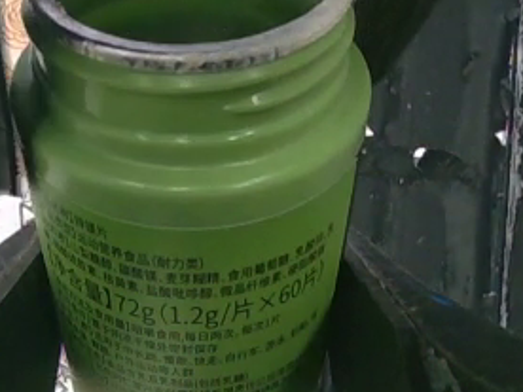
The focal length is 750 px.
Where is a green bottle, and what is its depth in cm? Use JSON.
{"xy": [190, 82], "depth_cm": 7.9}
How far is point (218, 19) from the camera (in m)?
0.114
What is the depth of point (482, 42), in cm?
30.0
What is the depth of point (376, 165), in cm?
28.0
